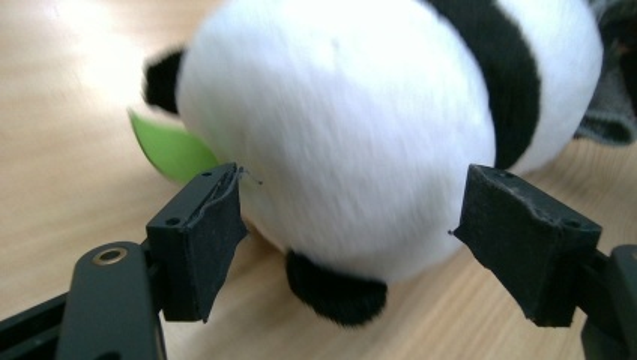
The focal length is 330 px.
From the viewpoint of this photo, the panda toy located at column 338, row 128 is 100 mm away.
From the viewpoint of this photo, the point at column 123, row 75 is 214 mm away.
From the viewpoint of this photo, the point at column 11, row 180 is 149 mm away.
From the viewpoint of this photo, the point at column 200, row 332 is 132 mm away.
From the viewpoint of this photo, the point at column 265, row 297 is 148 mm away.
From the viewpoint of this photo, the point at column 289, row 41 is 101 mm away.
